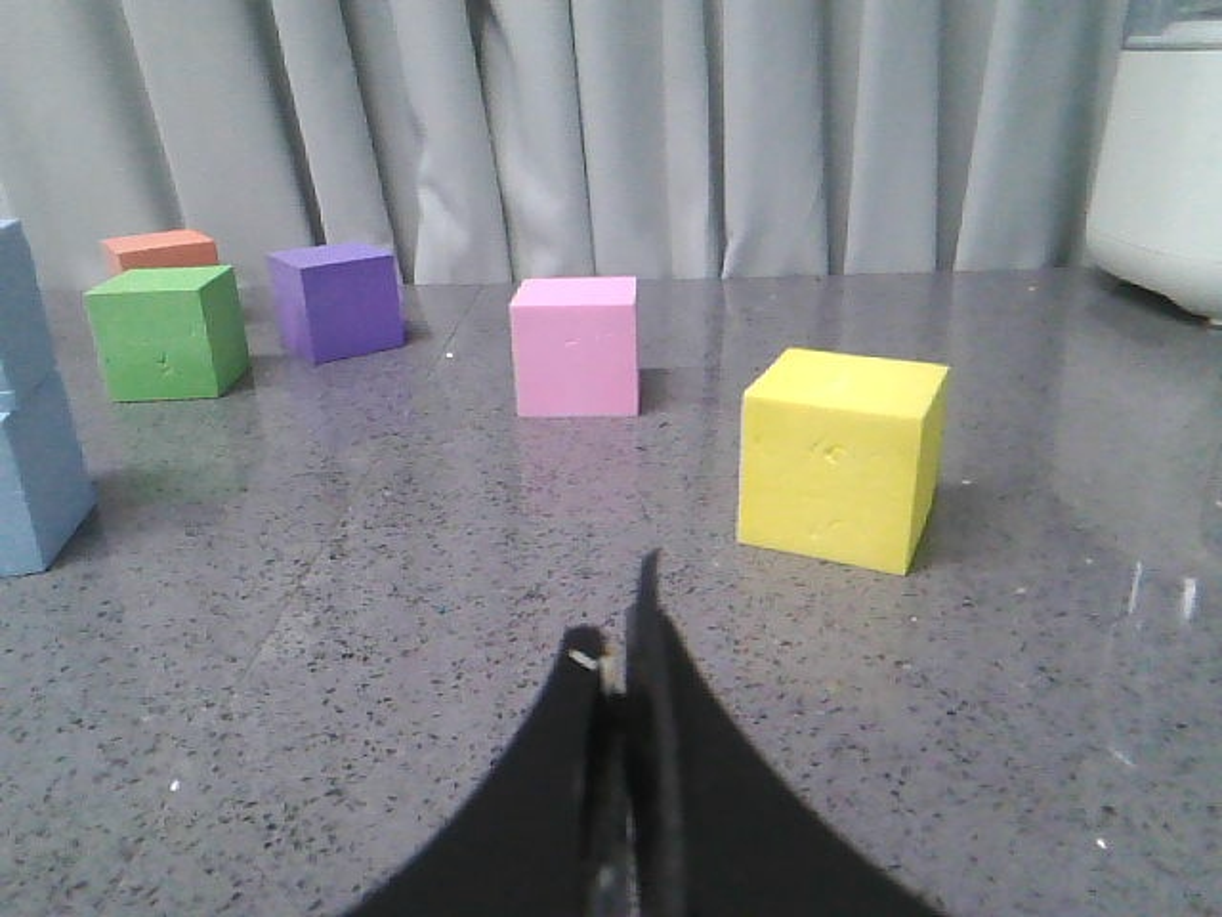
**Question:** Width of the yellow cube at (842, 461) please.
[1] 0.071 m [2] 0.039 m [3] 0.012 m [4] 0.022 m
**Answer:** 1

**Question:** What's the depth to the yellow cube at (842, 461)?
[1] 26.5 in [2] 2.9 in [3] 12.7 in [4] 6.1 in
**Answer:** 3

